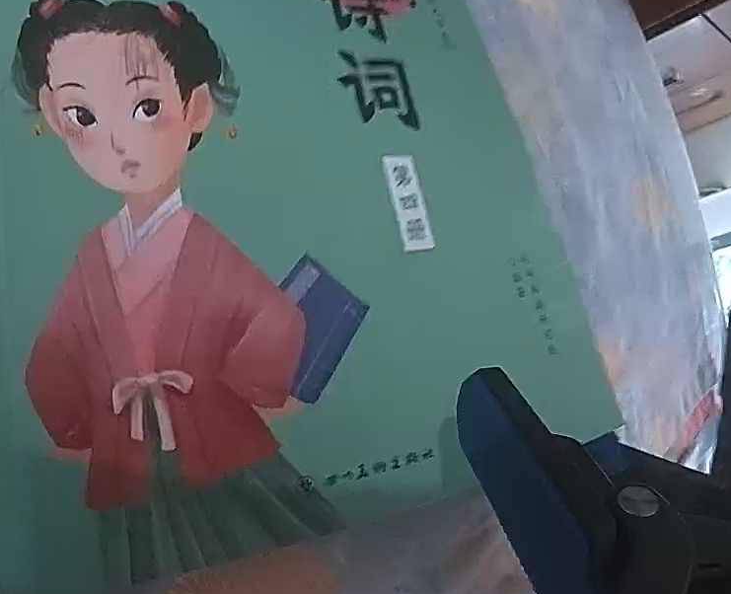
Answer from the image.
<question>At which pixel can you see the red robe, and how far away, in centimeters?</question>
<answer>(226, 307), 12.1 cm</answer>
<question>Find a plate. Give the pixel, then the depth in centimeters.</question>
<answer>I can't spot any plate.</answer>
